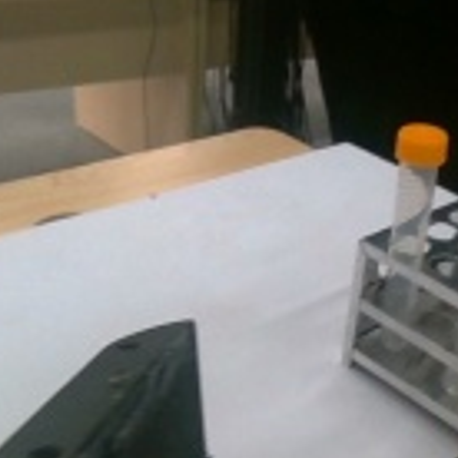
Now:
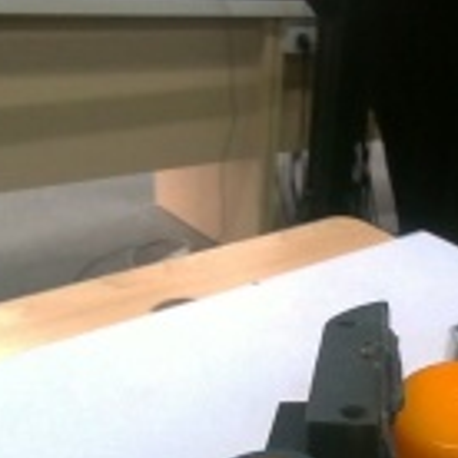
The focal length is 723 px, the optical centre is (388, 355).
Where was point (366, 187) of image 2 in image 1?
[299, 106]
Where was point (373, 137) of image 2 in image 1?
[306, 54]
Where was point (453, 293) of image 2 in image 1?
[372, 207]
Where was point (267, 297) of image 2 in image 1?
[164, 211]
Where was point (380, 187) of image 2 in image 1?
[314, 107]
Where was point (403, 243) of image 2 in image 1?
[322, 155]
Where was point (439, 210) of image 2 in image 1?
[376, 131]
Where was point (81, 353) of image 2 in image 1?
out of view
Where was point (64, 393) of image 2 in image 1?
out of view
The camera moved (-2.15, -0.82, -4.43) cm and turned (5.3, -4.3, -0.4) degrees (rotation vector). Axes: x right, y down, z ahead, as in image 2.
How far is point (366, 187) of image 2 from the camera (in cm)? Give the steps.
In image 1: (299, 106)
Lens distortion: small
With the camera's turn undone = (299, 106) rotated by (-5.3, 4.3, 0.4) degrees = (357, 180)
Parallax in x = 357 - 366 = -9 px, too small to triangulate
Depth ≈ 169.0 cm
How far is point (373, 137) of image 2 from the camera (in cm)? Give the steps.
In image 1: (306, 54)
Lens distortion: small
With the camera's turn undone = (306, 54) rotated by (-5.3, 4.3, 0.4) degrees = (364, 131)
Parallax in x = 364 - 373 = -9 px, too small to triangulate
Depth ≈ 166.0 cm
